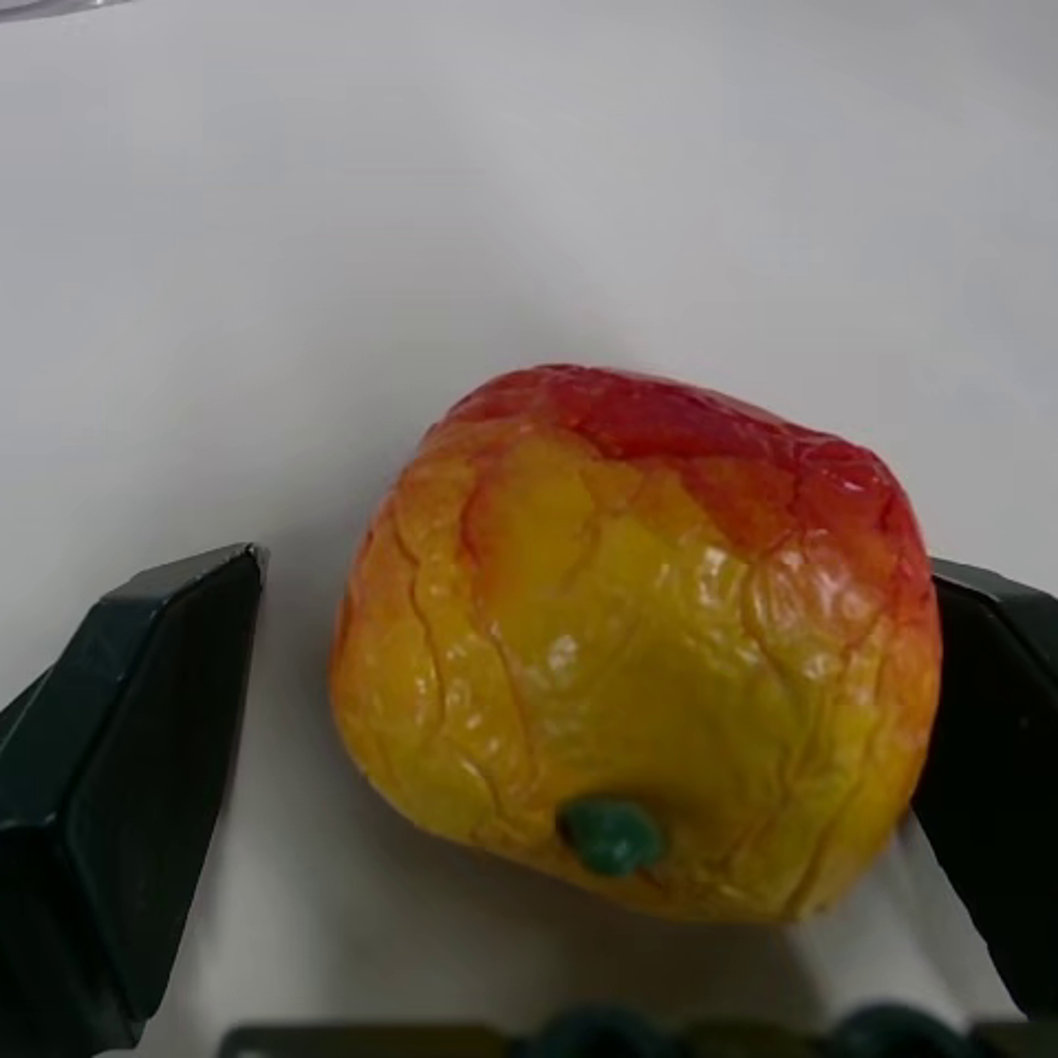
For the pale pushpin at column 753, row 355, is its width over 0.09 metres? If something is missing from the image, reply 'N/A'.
N/A
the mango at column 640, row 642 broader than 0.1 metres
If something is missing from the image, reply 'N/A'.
No
